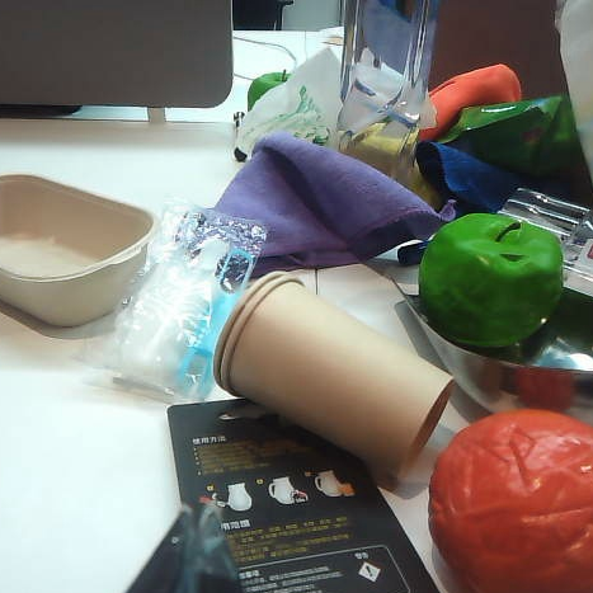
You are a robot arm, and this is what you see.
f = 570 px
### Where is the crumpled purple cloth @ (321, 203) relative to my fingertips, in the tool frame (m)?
Right 0.057m; down 0.067m; forward 0.363m.

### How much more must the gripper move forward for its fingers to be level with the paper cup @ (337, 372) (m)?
Approximately 0.148m.

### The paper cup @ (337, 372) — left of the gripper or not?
No.

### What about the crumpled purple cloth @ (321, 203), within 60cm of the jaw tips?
Yes.

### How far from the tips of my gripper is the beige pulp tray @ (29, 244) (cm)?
Approximately 42.7cm.

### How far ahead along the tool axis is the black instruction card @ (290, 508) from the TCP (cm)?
Approximately 11.5cm.

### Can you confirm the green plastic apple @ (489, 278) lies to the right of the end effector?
Yes.

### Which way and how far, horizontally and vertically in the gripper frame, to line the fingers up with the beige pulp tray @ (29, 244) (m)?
Left 0.179m; down 0.106m.

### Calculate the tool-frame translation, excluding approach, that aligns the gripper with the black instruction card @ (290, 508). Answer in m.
Right 0.023m; down 0.122m.

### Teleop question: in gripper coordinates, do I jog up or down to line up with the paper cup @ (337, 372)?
Down.

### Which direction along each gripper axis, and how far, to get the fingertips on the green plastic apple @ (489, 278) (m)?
Right 0.136m; down 0.062m; forward 0.224m.

